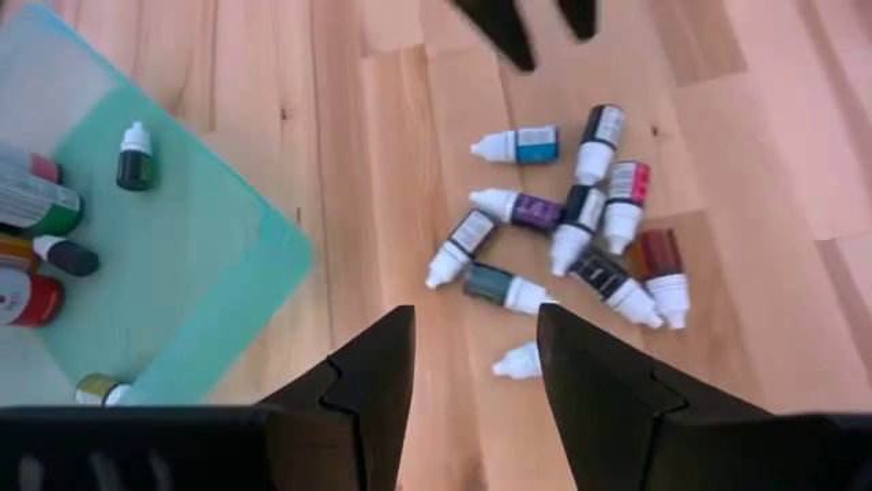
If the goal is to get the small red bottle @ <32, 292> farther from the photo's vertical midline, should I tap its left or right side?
right
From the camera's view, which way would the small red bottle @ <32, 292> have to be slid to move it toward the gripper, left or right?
right
